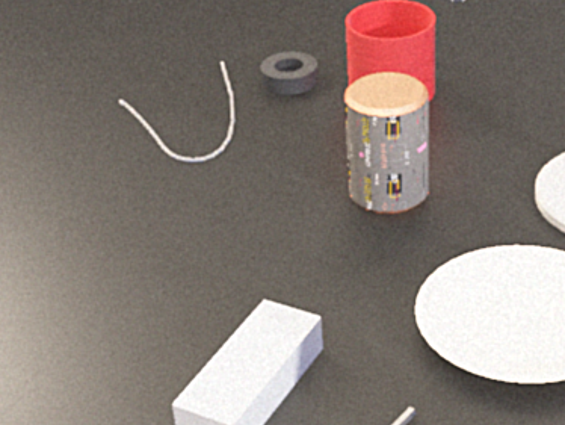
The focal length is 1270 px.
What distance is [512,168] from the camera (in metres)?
1.217

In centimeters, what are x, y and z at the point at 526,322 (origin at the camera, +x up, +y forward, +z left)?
(-8.9, 102.3, -19.7)

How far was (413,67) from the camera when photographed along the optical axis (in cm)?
129.6

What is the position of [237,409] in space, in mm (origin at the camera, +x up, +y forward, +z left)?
(-143, 922, 32)

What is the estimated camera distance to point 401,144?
3.691 ft

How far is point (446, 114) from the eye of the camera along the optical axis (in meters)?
1.309

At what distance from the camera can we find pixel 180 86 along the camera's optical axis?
139.7 cm

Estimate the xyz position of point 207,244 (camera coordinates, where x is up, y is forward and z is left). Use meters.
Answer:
(-0.029, 1.150, 0.068)

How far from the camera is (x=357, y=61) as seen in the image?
51.49 inches

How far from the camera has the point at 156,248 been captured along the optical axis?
3.774ft

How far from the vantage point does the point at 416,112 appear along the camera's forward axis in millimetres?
1115

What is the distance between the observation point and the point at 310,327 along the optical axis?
99.3cm
